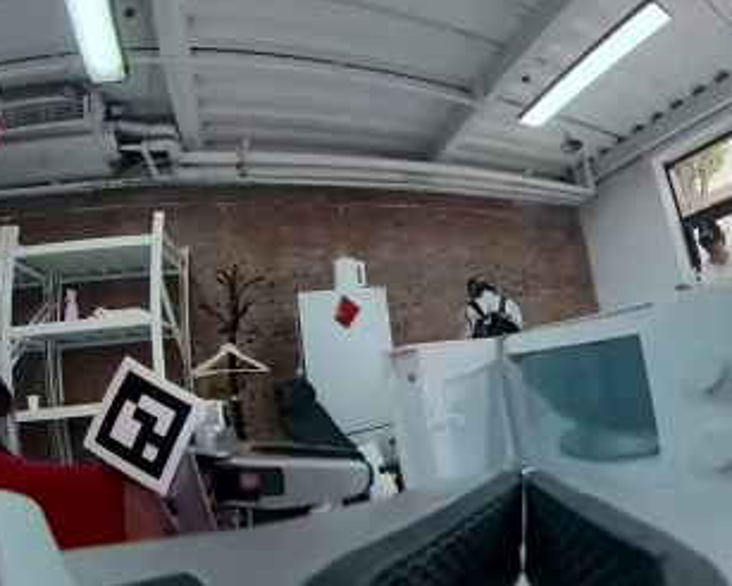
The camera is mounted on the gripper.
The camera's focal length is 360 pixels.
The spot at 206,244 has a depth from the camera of 2.77 m.
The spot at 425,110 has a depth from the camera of 2.61 m.
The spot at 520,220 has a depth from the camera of 3.34 m.
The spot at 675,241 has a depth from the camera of 2.36 m.
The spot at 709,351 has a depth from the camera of 0.20 m.
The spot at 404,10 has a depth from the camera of 1.76 m.
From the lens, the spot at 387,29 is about 1.91 m away.
